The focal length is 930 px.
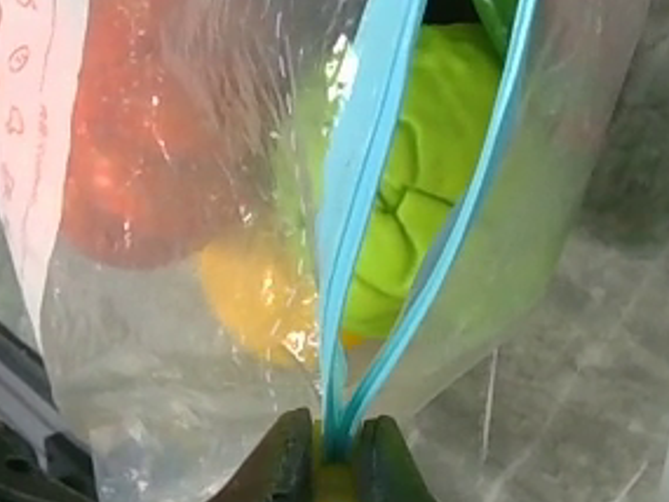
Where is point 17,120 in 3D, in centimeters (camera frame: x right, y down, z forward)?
(-7.4, -3.0, 22.1)

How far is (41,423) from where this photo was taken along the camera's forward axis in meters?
0.604

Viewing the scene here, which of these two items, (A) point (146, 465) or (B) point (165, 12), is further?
(A) point (146, 465)

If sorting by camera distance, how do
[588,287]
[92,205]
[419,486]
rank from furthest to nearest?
[588,287], [92,205], [419,486]

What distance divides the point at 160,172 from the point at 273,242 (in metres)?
0.032

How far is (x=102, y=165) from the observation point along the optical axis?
214mm

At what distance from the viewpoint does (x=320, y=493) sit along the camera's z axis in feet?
0.464

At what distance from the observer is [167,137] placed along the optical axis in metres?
0.209

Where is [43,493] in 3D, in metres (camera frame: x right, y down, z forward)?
(-0.086, 0.072, 0.271)

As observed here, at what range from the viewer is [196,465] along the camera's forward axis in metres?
0.219

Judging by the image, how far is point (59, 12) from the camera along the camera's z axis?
0.672ft

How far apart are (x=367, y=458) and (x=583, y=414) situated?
5.66 inches

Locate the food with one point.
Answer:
[458, 198]

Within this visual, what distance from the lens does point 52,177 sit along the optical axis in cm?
22.0

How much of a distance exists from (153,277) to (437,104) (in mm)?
78

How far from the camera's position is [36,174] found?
22.3cm

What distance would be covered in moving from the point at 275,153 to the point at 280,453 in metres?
0.093

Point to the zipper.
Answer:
(336,245)

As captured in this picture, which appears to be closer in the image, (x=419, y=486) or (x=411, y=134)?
(x=419, y=486)
